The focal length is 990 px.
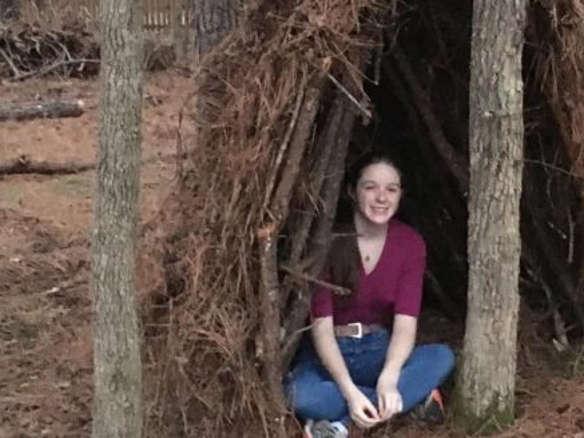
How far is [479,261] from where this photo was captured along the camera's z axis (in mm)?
3665

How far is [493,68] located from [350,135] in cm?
68

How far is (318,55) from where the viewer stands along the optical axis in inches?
134

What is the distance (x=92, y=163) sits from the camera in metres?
8.44

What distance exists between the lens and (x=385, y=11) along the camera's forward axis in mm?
3637

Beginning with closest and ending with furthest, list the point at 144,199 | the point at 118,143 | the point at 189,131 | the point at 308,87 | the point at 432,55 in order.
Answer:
1. the point at 118,143
2. the point at 308,87
3. the point at 432,55
4. the point at 144,199
5. the point at 189,131

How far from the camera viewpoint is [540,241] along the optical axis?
14.1 feet

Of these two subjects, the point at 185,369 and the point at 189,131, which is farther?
the point at 189,131

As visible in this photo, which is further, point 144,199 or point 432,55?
point 144,199

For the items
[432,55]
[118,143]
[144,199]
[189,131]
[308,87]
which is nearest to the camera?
[118,143]

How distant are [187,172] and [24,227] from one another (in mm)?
3173

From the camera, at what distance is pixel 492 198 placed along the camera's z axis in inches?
141

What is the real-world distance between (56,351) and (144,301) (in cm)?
110

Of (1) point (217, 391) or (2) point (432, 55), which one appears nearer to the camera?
(1) point (217, 391)

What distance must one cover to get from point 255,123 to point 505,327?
1.20 m

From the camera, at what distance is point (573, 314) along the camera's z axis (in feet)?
14.5

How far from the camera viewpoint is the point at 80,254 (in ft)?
20.5

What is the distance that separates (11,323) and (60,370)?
2.25 ft

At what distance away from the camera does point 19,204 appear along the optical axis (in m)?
7.37

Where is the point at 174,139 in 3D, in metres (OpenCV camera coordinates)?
(-1.13, -0.77, 9.61)

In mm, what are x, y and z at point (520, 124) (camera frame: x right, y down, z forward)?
(830, -343, 3544)

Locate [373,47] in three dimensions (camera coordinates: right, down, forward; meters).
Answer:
(0.31, -0.65, 3.70)

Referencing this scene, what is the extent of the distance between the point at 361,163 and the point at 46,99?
7923 mm
